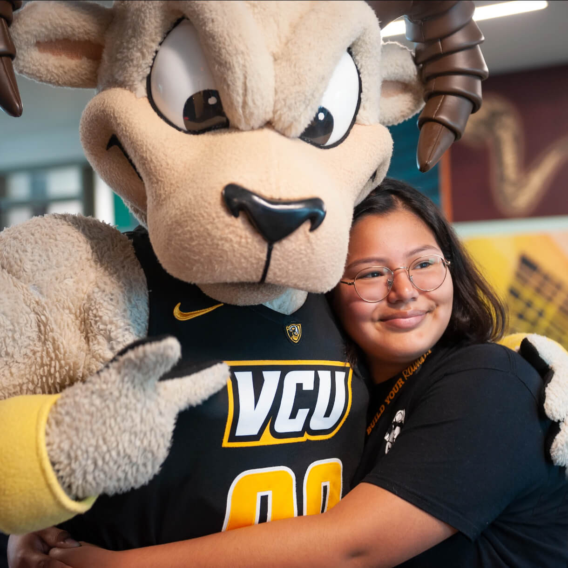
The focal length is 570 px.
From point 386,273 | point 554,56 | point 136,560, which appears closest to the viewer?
point 136,560

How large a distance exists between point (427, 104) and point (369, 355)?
44cm

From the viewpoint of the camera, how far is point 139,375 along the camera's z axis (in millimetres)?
570

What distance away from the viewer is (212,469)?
744mm

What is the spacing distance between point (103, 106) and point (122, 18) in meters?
0.11

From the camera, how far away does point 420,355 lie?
1.01 meters

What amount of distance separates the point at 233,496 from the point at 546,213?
3.77 m

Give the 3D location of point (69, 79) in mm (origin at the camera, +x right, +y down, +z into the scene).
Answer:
(-282, -269, 746)

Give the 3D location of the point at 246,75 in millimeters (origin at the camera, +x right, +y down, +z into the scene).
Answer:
(-41, -224, 610)

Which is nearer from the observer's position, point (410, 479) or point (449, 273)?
point (410, 479)

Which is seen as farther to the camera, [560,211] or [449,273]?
[560,211]

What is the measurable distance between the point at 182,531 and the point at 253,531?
97 millimetres

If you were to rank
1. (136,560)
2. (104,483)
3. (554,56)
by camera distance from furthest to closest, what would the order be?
(554,56), (136,560), (104,483)

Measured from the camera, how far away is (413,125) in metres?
3.85

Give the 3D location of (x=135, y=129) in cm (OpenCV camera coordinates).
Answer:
(-17, -18, 66)

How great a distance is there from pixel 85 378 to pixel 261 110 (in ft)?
1.27

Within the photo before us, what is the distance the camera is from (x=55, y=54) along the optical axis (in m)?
0.73

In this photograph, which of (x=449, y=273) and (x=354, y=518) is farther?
(x=449, y=273)

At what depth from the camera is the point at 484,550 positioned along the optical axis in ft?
2.93

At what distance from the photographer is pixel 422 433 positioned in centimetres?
85

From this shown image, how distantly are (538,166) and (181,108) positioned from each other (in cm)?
387

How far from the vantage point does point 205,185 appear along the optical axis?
60cm

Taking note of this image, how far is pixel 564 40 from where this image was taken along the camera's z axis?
3596 millimetres
